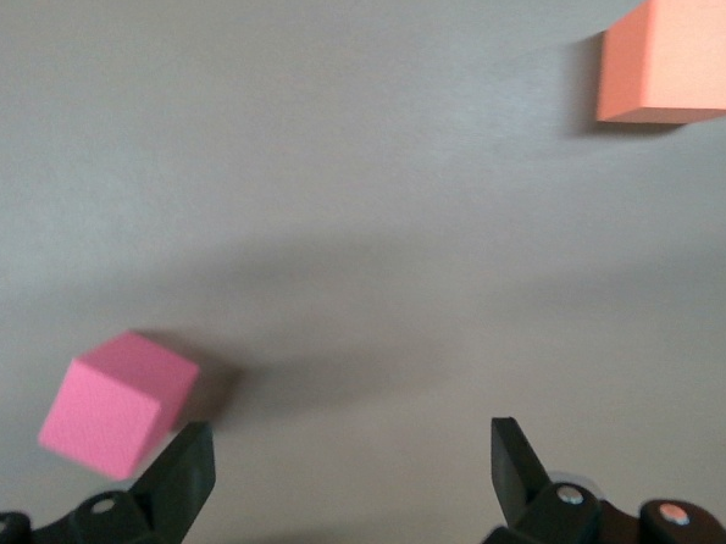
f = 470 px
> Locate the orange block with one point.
[681, 56]
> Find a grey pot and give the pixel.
I don't see a grey pot.
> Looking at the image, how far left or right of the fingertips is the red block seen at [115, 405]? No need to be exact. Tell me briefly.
Roughly 16 cm left.
